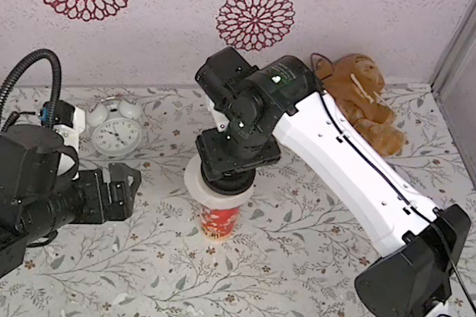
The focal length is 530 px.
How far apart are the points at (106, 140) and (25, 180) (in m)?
0.568
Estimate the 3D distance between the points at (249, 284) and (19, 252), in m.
0.540
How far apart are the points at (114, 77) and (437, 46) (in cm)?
74.1
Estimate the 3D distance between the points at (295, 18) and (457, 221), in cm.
71.6
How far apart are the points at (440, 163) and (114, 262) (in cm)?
70.7
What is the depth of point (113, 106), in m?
1.051
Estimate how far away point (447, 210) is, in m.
0.531
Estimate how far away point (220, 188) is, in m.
0.821
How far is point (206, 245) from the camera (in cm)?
97.9
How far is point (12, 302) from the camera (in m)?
0.915
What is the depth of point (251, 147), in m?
0.686
